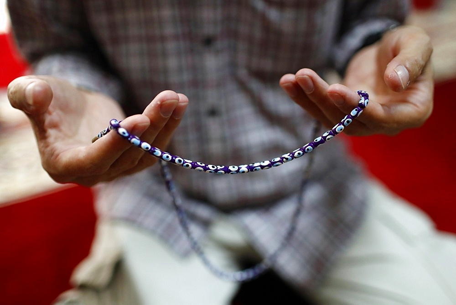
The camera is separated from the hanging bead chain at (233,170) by 46.7 cm.
